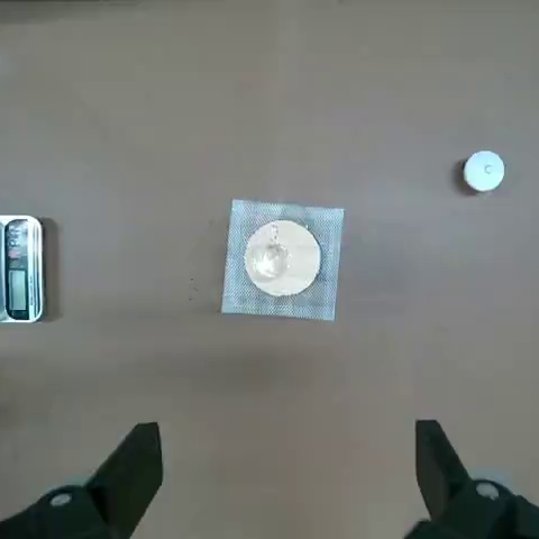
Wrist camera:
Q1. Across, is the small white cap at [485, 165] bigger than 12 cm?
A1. No

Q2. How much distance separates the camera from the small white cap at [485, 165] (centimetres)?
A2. Looks like 56.3 cm.

